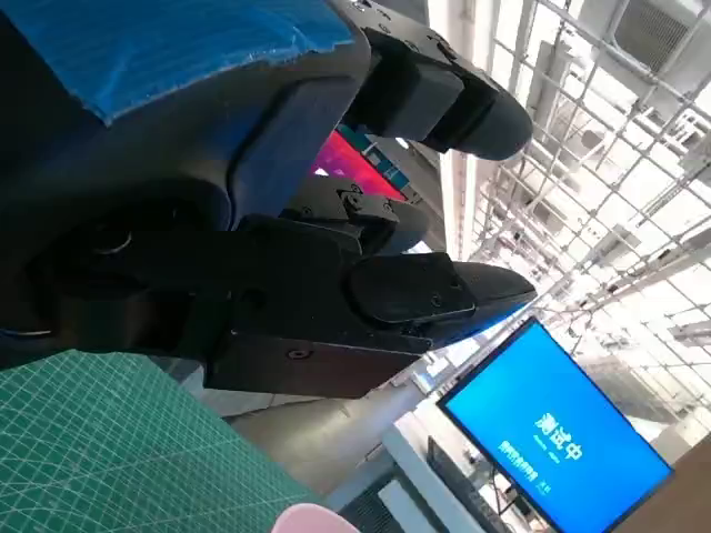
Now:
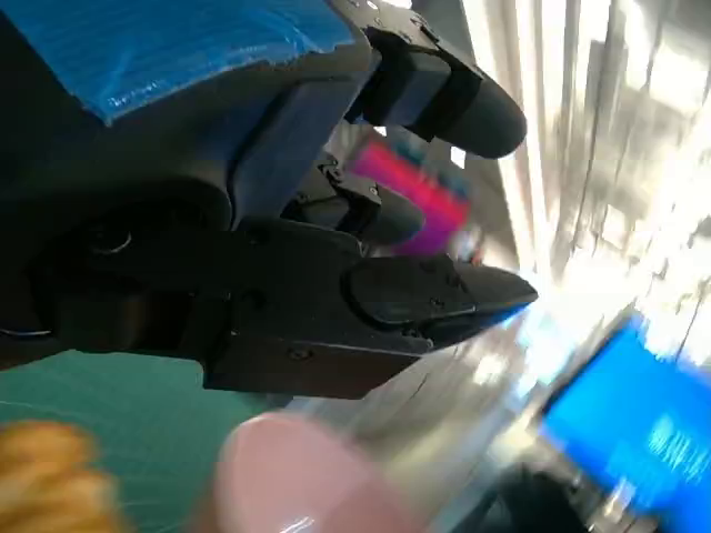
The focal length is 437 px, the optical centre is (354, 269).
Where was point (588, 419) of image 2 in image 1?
[487, 405]
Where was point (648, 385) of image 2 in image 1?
[544, 379]
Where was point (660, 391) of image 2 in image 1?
[554, 384]
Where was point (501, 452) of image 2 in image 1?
[404, 431]
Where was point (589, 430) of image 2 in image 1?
[487, 416]
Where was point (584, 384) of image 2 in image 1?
[489, 373]
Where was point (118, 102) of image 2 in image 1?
on the gripper
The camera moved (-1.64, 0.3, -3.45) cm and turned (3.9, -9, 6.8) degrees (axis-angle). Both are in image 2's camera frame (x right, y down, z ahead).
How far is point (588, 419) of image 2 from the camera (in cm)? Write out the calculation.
In image 1: (487, 405)
Lens distortion: small
With the camera's turn undone = (487, 405) rotated by (-3.9, 9, -6.8) degrees = (590, 426)
Disparity in y = 426 - 419 = 7 px, too small to triangulate
Estimated depth: about 101.9 cm
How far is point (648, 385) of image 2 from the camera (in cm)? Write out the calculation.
In image 1: (544, 379)
Lens distortion: small
With the camera's turn undone = (544, 379) rotated by (-3.9, 9, -6.8) degrees = (652, 392)
Disparity in y = 392 - 385 = 7 px, too small to triangulate
Estimated depth: about 98.9 cm
